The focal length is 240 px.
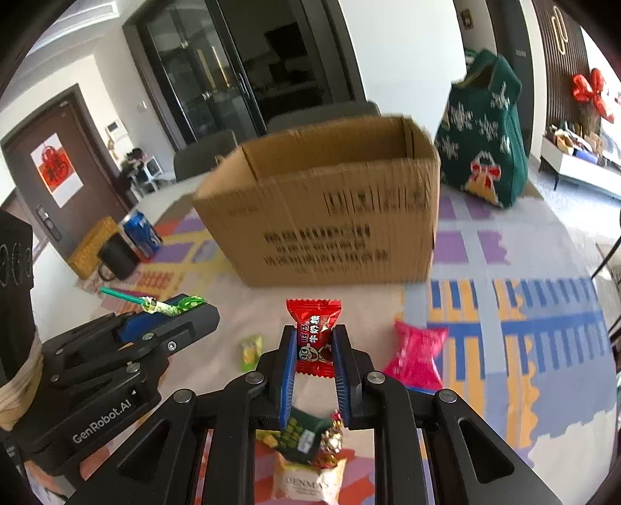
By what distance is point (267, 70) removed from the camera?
2.636 m

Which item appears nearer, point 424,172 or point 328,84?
point 424,172

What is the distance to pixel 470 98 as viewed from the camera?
0.215 meters

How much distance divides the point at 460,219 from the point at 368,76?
1.154 metres

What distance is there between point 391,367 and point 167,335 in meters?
0.167

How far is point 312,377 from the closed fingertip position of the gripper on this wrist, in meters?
0.114

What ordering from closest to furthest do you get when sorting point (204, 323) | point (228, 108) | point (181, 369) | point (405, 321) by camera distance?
point (204, 323) < point (405, 321) < point (181, 369) < point (228, 108)

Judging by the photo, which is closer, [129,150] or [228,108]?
[228,108]

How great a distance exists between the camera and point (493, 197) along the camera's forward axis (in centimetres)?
27.8

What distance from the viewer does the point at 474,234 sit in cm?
27.7

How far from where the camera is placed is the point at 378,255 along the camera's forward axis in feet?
0.751

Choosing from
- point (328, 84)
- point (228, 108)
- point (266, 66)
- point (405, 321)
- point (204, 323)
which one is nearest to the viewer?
point (204, 323)

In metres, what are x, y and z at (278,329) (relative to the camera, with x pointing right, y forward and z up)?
(-0.040, 0.266, -0.070)

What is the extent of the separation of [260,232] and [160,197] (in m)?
0.878

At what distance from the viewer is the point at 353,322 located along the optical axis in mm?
248

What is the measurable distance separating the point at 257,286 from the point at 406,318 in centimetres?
19.1

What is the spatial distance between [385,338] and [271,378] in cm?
17.6

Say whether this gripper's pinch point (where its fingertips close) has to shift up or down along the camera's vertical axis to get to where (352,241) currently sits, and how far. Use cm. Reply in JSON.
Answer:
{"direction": "up", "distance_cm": 6.1}

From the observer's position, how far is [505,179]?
9.75 inches

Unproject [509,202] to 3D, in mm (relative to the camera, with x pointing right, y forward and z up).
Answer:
(298, 265, 99)

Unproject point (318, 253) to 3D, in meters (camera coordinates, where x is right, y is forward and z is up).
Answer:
(0.005, 0.241, 0.014)

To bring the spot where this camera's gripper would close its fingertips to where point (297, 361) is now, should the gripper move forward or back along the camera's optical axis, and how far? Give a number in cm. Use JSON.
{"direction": "back", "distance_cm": 2.0}

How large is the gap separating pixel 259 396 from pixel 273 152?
12.35 inches

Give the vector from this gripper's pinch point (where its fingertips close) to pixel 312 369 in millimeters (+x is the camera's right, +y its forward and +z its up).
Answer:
(-2, -20, -13)

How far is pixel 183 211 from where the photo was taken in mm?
597

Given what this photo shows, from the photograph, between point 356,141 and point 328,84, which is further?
point 328,84

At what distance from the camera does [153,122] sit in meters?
1.392
